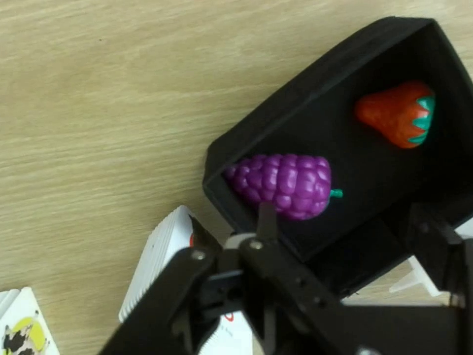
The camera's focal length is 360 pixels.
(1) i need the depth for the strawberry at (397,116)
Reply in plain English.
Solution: The camera is separated from the strawberry at (397,116) by 9.3 in.
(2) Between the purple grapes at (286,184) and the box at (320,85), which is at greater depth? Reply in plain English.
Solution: Comparing the purple grapes at (286,184) with the box at (320,85), the object at greater depth is the purple grapes.
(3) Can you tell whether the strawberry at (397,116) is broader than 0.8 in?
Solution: Yes
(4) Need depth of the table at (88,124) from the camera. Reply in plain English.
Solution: The range from the camera to the table at (88,124) is 10.2 in.
